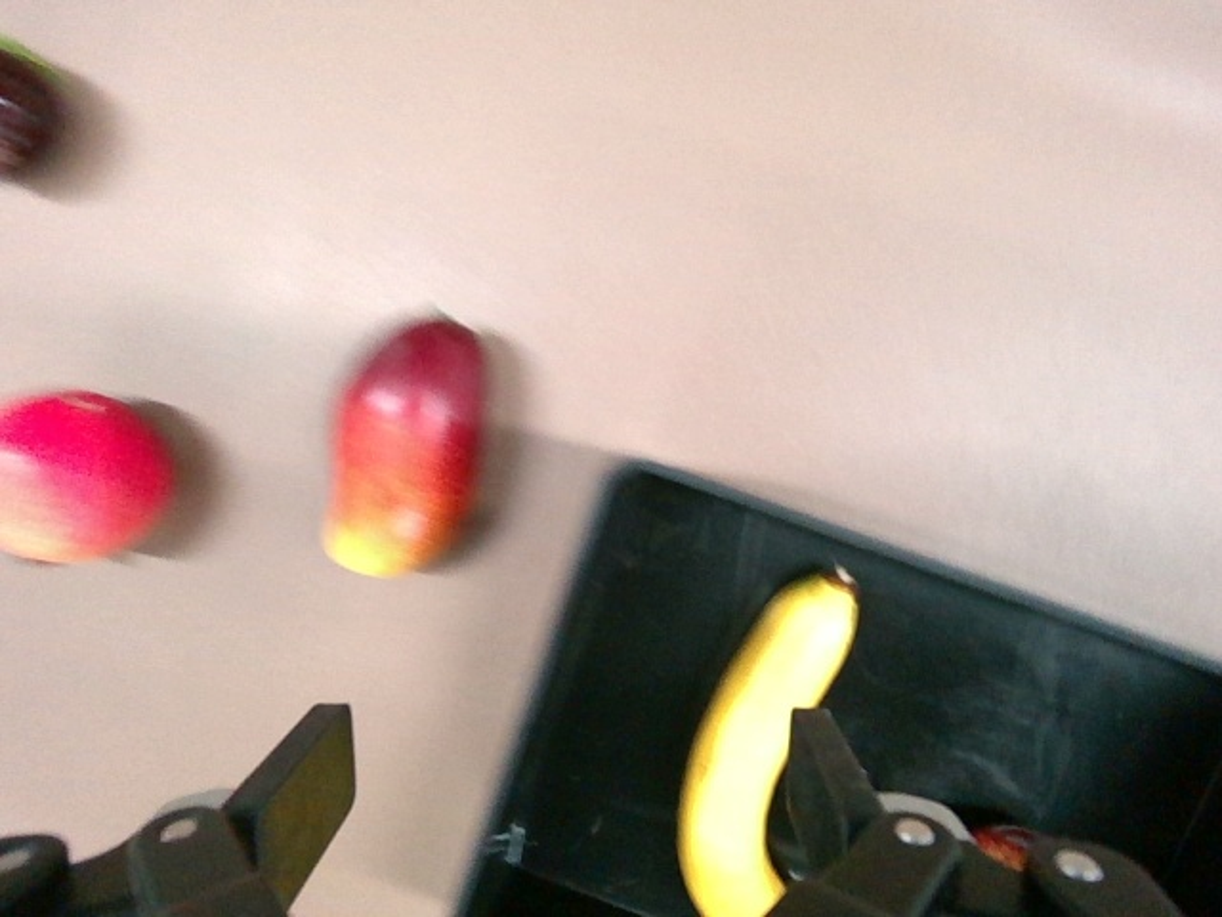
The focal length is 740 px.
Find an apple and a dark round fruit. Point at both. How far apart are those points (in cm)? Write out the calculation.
Apple: at (86, 469), depth ≈ 32.2 cm
Dark round fruit: at (35, 132), depth ≈ 33.6 cm
Difference in the image plane ≈ 15.7 cm
Depth difference = 33.6 - 32.2 = 1.4 cm
Distance = sqrt(difference in the image plane^2 + depth difference^2) = sqrt(15.7^2 + 1.4^2) = 15.8 cm
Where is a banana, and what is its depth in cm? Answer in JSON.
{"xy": [787, 663], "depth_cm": 32.4}
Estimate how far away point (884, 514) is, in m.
0.348
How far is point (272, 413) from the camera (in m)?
0.373
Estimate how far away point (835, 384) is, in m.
0.345
